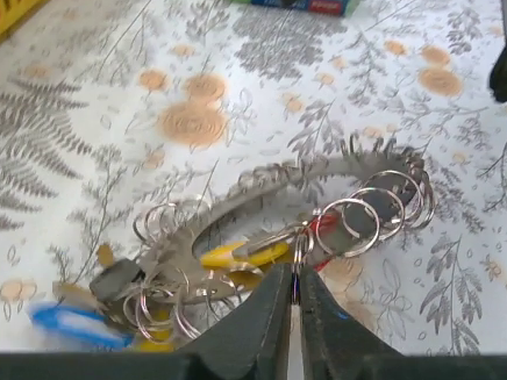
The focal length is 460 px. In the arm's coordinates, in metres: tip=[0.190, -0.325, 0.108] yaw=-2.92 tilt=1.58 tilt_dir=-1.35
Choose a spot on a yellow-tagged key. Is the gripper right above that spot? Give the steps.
Yellow-tagged key: at (219, 257)
Spot straight below the gripper: (265, 378)
Offset right in the image ≈ -0.028 m
Offset up in the image ≈ 0.048 m
Image right, in the arm's axes = (cos(yaw), sin(yaw)) = (cos(-2.92), sin(-2.92)) = (-0.976, -0.220)
Image up, in the arm's axes = (-sin(yaw), cos(yaw)) = (0.220, -0.976)
Move = offset right × image right + offset up × image up = -0.028 × (-0.976, -0.220) + 0.048 × (0.220, -0.976) = (0.038, -0.041) m
Target = tip + move = (0.190, -0.325) + (0.038, -0.041) = (0.228, -0.366) m
Length of the move = √(0.038² + (-0.041)²) = 0.056 m
Lined up (within 0.02 m)? 0.056 ≥ 0.02, so no
